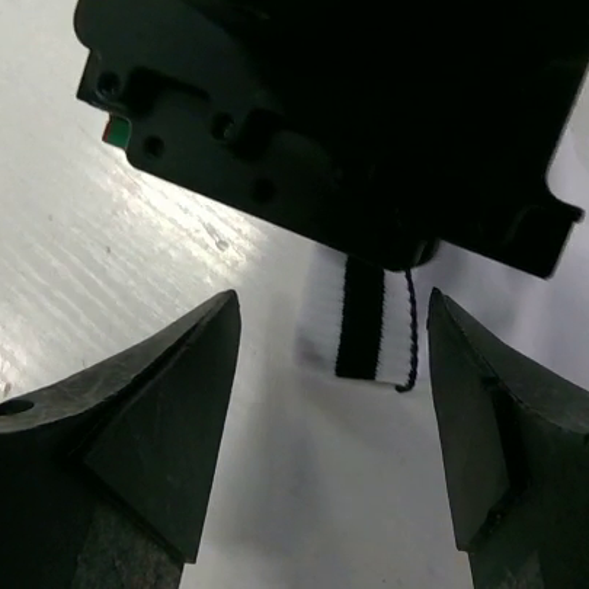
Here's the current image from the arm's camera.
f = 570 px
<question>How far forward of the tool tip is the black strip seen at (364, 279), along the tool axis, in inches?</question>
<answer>1.0</answer>
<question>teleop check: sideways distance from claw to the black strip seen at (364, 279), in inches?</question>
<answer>right by 0.4</answer>
